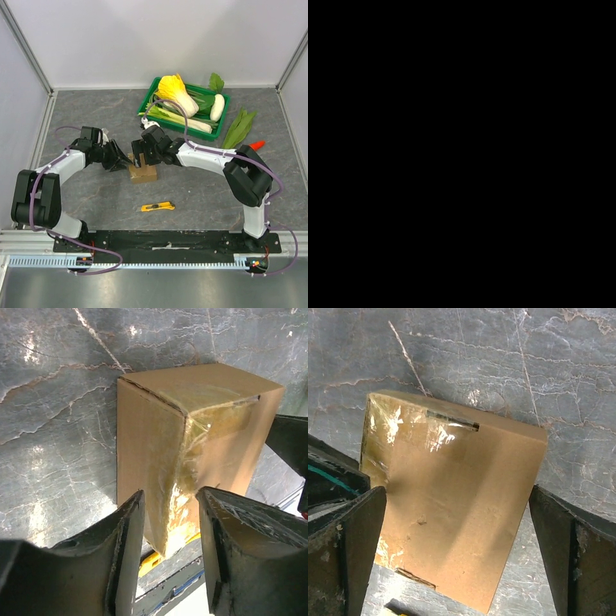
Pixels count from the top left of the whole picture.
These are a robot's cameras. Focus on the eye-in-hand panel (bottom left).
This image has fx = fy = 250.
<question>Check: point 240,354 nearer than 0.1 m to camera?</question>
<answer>nope</answer>
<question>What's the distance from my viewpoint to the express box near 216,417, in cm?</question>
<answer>13</answer>
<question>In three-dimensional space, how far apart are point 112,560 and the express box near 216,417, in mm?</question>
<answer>90</answer>
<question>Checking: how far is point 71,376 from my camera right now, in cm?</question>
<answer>14</answer>
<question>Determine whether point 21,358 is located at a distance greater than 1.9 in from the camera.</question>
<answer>yep</answer>
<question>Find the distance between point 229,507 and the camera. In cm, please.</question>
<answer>14</answer>
